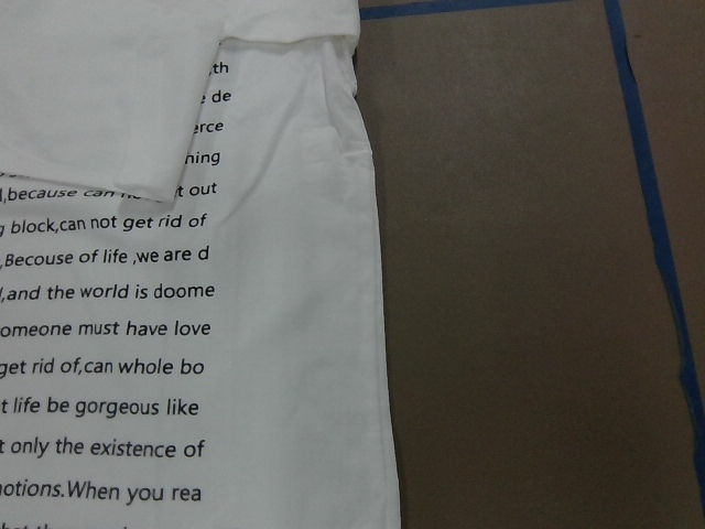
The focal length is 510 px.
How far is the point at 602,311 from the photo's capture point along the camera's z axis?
28.6 cm

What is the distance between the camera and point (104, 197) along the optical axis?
0.32 metres

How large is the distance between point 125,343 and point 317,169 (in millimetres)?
156

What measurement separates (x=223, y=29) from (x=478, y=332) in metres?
0.27

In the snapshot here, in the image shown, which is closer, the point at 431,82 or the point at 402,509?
the point at 402,509

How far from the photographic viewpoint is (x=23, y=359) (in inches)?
11.89

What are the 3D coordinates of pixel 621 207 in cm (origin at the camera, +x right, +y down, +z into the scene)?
(15.9, -3.3, 30.2)

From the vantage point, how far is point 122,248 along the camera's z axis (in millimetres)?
316

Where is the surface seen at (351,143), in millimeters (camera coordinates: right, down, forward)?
(-1, -76, 324)

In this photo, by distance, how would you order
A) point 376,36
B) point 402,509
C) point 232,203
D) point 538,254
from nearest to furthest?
point 402,509 → point 538,254 → point 232,203 → point 376,36

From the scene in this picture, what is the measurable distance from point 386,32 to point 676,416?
11.55 inches

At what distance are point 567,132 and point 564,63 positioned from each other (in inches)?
1.99

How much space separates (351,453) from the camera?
0.902 feet

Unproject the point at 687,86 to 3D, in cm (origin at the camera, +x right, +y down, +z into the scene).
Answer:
(21.0, -11.1, 31.9)

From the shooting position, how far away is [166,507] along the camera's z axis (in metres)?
0.28

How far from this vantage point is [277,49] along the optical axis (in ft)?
1.14

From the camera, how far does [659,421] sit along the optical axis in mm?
268

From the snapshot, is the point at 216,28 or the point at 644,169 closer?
the point at 644,169

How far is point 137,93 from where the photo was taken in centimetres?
34.2

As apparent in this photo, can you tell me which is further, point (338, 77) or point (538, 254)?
point (338, 77)

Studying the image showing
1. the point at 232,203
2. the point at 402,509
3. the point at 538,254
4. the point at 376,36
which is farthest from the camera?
the point at 376,36

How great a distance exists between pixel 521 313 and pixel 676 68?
0.19 meters

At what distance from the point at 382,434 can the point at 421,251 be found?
0.350 feet
